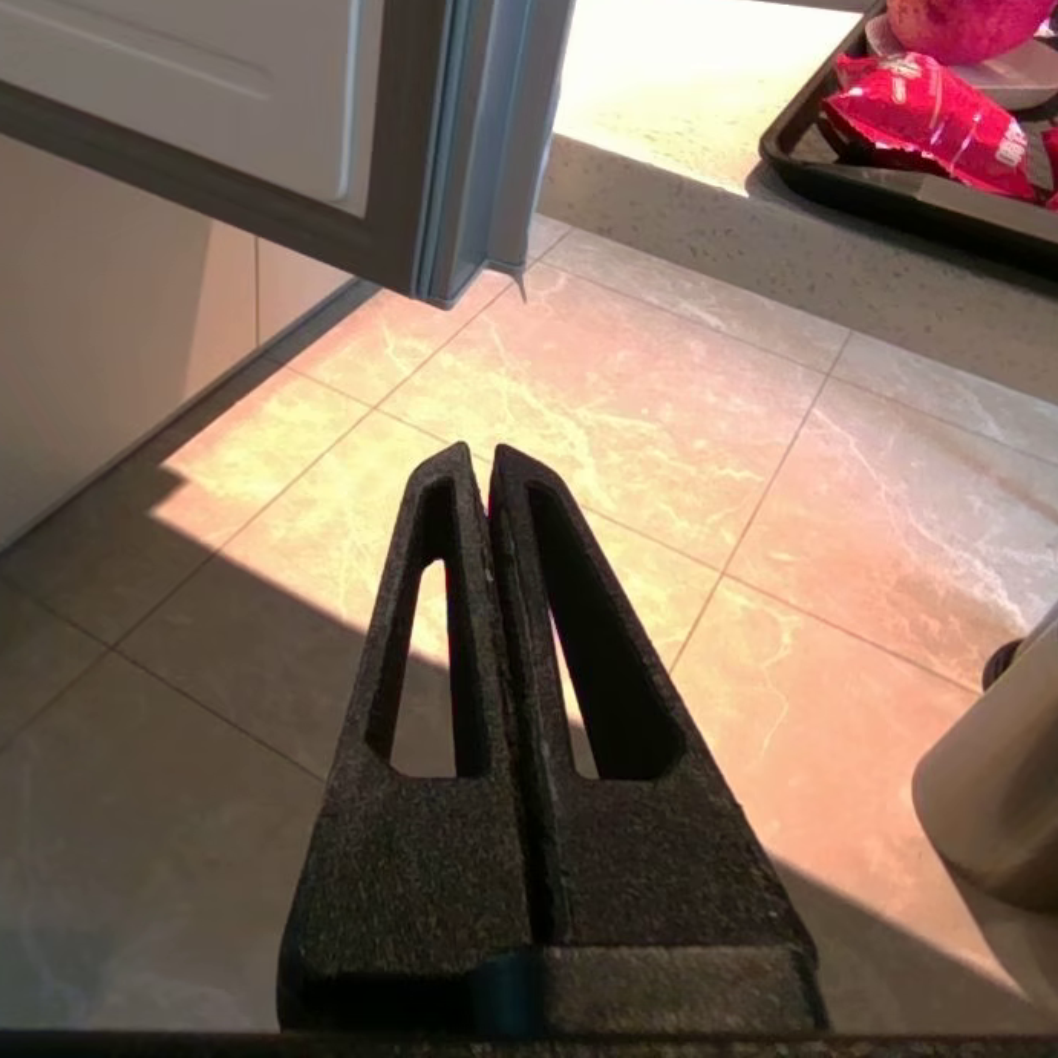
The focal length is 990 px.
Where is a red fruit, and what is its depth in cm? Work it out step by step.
Location: (971, 3)
Opposite edges: (887, 9), (1051, 9)
Span in pixels = 1051 − 887 = 164 px
True span ≈ 8.1 cm
Distance = focal length × true span ÷ span in pixels = 990 × 8.1 ÷ 164 = 48.9 cm
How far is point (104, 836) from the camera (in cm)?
106.4
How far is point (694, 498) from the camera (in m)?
1.522
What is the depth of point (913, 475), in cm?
161.1
